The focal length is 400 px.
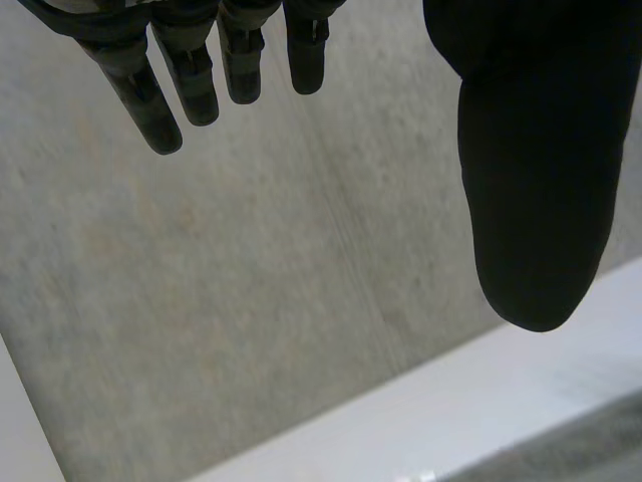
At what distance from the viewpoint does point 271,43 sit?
686mm

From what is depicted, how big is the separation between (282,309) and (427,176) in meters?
0.37

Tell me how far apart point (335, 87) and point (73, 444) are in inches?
29.14

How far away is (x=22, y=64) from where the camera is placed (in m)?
0.60

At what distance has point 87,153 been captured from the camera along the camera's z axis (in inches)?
24.58

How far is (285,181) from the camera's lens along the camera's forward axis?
692 millimetres

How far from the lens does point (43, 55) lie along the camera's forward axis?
2.004 ft

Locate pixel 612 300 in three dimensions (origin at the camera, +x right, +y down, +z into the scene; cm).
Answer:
(48.7, 9.5, 65.4)

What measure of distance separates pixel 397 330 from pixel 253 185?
14.81 inches

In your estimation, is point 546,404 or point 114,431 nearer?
point 546,404

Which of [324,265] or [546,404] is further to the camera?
[324,265]

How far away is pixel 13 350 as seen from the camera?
0.60 meters

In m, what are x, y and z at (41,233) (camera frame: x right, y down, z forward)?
(-0.439, -0.017, 0.611)

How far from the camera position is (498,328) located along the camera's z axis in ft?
2.36

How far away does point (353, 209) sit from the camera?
72.0cm

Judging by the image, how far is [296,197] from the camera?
697mm

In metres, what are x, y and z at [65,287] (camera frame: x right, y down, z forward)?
(-0.406, 0.069, 0.619)

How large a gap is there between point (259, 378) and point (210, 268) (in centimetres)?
20.9

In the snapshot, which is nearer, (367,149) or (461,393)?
(461,393)

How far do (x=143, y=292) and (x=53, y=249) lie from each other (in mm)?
151

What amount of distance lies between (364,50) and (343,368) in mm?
583
